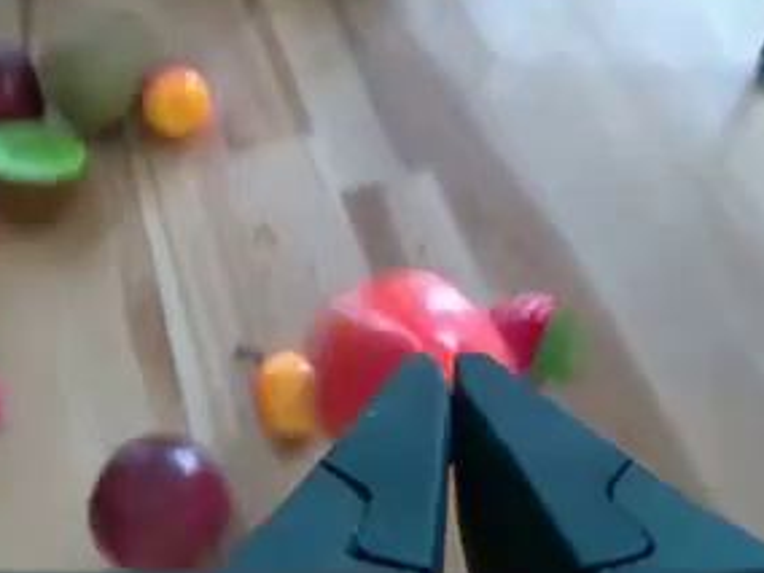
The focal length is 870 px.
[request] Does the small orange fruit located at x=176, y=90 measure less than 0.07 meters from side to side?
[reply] yes
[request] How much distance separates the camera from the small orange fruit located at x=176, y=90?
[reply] Looks like 0.409 meters.
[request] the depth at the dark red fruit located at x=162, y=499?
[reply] Depth: 0.282 meters.
